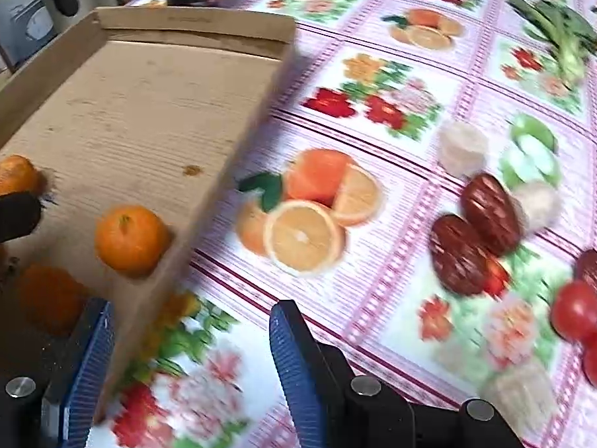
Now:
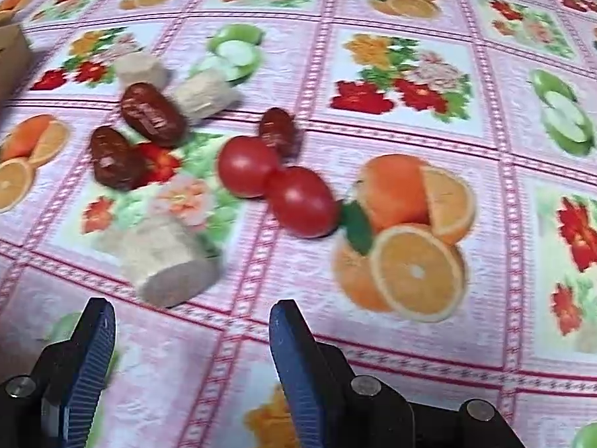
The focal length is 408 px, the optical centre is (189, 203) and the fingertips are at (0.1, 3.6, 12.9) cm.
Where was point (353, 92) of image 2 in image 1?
out of view
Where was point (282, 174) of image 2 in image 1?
out of view
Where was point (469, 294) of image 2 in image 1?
out of view
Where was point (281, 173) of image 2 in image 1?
out of view
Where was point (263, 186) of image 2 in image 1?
[590, 337]
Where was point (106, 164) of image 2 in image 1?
[465, 268]
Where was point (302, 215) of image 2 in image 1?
out of view
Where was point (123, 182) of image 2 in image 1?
[468, 289]
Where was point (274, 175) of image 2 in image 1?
out of view
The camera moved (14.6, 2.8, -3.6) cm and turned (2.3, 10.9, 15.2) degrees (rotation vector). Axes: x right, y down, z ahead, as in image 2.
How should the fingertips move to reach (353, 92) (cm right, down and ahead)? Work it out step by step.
Match in image 1: out of view, so can't triangulate
Estimated depth ≈ 22.9 cm
Right of the camera ≈ 10.1 cm
Down from the camera ≈ -6.8 cm
Offset = (right, down, depth) − fingertips = (10.1, -6.8, 22.9) − (0.1, 3.6, 12.9) = (10.0, -10.4, 10.0) cm
Between the fingers? no
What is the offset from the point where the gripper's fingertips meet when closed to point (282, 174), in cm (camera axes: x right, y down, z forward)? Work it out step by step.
Match in image 1: out of view, so can't triangulate
Estimated depth ≈ 17.6 cm
Right of the camera = (x − centre x) × depth / focal length = (282 − 189) × 17.6 / 408 = 4.0 cm
Down from the camera = (y − centre y) × depth / focal length = (174 − 203) × 17.6 / 408 = -1.3 cm
Offset = (right, down, depth) − fingertips = (4.0, -1.3, 17.6) − (0.1, 3.6, 12.9) = (3.9, -4.9, 4.7) cm
Between the fingers? no
